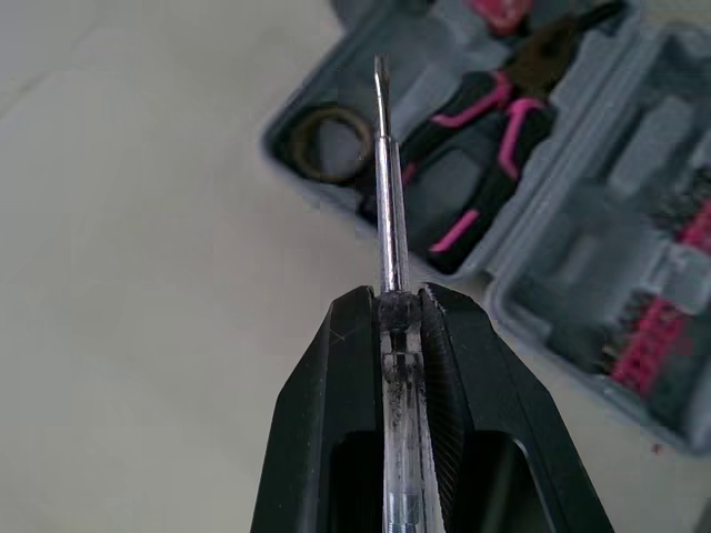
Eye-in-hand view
**Question:** Checking: how far is pixel (x=452, y=108) from my camera right now (centimetres)?
**Answer:** 22.1 cm

**Question:** Would pixel (x=239, y=183) be more than 10 cm from the camera in this shot?
**Answer:** Yes

**Question:** What's the z-distance of pixel (x=598, y=144) from the camera (centimetres)?
**Answer:** 22.7 cm

**Question:** How much depth separates pixel (x=637, y=416) from pixel (x=677, y=160) (centimetres)?
**Answer:** 4.3 cm

**Question:** In this picture, how far from the camera is pixel (x=668, y=227) (centimetres)?
**Answer:** 22.1 cm

**Question:** How far away does pixel (x=577, y=18) sit from the point where this was shot (centimetres)?
**Answer:** 23.9 cm

